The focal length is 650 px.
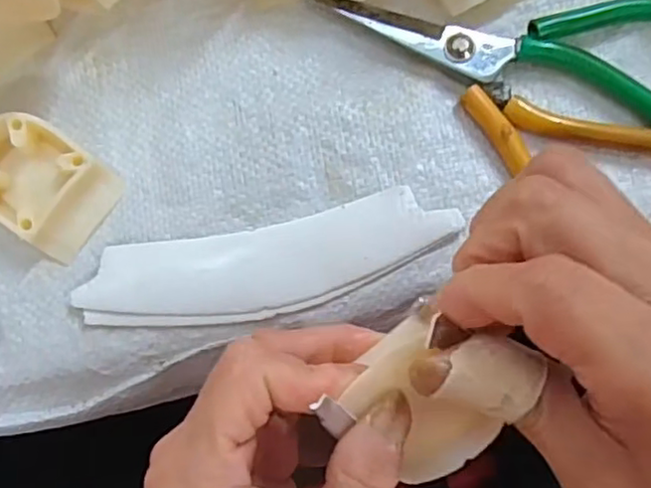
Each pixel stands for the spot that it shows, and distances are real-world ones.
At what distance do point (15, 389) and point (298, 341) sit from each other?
5.91 inches

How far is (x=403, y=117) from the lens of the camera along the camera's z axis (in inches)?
11.14

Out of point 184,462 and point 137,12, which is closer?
point 184,462

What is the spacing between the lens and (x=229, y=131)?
284 millimetres

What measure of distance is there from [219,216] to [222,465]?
5.27 inches

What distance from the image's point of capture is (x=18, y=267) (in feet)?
0.895

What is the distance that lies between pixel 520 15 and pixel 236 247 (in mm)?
160

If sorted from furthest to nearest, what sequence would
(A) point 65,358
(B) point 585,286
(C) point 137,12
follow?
1. (C) point 137,12
2. (A) point 65,358
3. (B) point 585,286

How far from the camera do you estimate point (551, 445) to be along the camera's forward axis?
17.0cm

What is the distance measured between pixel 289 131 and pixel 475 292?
14.4 centimetres

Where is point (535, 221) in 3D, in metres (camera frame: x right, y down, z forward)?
(0.050, -0.005, 0.164)

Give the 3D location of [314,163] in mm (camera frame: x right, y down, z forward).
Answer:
(-6, -35, 280)

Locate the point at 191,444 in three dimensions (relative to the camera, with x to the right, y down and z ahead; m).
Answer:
(-0.036, 0.053, 0.166)

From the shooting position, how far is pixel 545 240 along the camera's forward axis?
0.539 feet

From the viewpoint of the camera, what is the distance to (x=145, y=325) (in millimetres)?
267

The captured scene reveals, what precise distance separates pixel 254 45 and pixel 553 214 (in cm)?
17.6

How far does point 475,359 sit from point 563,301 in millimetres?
32

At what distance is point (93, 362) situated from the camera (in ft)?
0.880

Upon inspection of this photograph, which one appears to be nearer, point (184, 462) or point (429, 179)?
point (184, 462)

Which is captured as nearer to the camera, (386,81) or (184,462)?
(184,462)

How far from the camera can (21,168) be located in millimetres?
276

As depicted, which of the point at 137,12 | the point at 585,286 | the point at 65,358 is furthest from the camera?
the point at 137,12

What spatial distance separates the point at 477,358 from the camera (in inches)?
6.73
